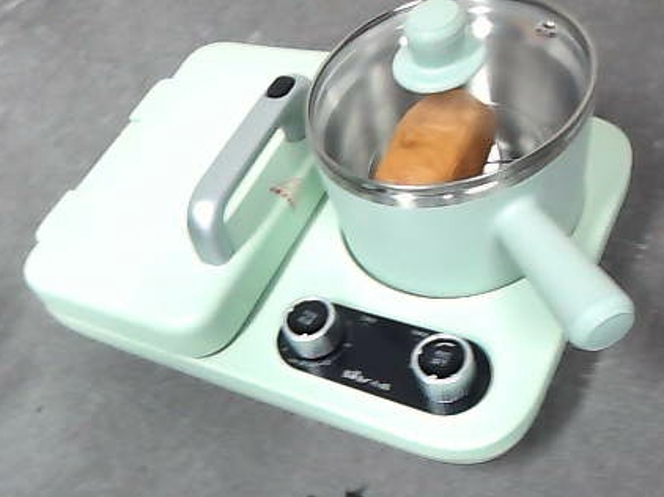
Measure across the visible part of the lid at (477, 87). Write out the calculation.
Physical size ≈ 15.1 cm
Edge pixels: (313, 146), (591, 47)
Size in the image = √((591 - 313)² + (146 - 47)²) = 295 px
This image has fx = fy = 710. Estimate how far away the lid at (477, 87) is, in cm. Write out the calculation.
Distance = focal length × physical size / size in the image = 710 × 15.1 / 295 = 36.3 cm
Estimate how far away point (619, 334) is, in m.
0.33
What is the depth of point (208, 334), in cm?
42.8
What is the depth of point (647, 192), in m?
0.50
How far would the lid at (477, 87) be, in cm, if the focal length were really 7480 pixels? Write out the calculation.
Distance = focal length × physical size / size in the image = 7480 × 15.1 / 295 = 382.9 cm
